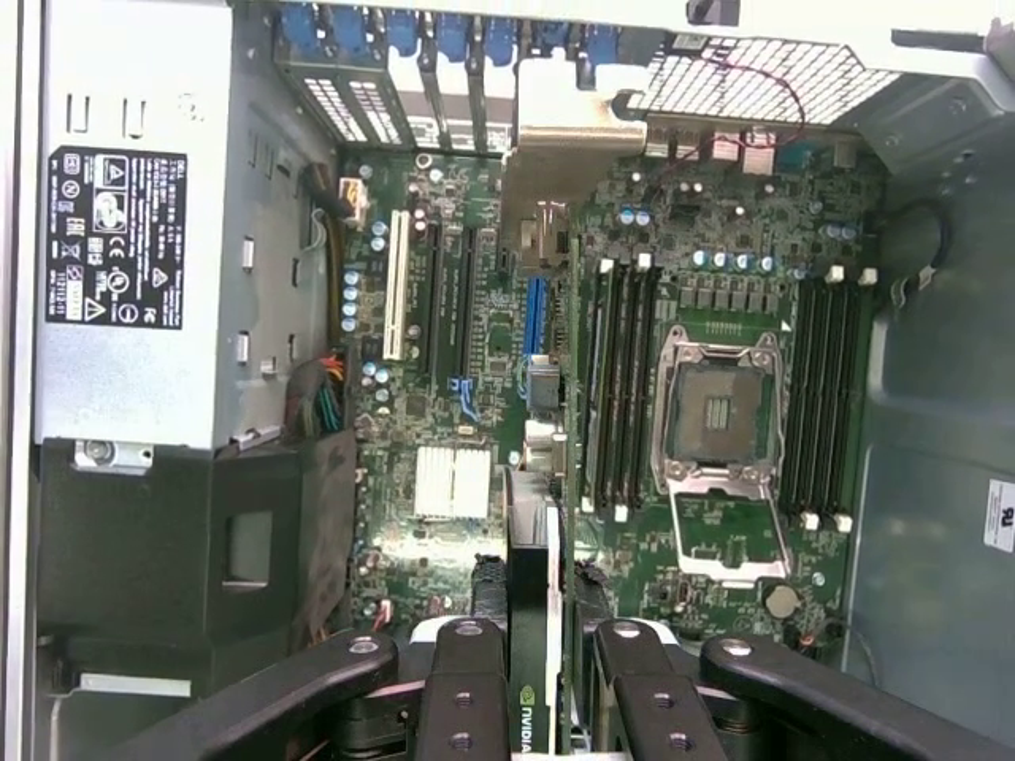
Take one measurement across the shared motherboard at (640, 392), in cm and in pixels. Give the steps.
Real span ≈ 31.0 cm
Opposite edges: (347, 395), (860, 390)
Apparent span = √((860 − 347)² + (395 − 390)²) = 513 px
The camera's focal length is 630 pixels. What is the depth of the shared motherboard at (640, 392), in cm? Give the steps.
Depth = focal length × real span ÷ apparent span = 630 × 31.0 ÷ 513 = 38.1 cm
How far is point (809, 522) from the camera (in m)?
0.367
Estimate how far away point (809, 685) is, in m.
0.089
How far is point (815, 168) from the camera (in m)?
0.372
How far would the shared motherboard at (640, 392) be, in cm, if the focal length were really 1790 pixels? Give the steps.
Depth = focal length × real span ÷ apparent span = 1790 × 31.0 ÷ 513 = 108.2 cm
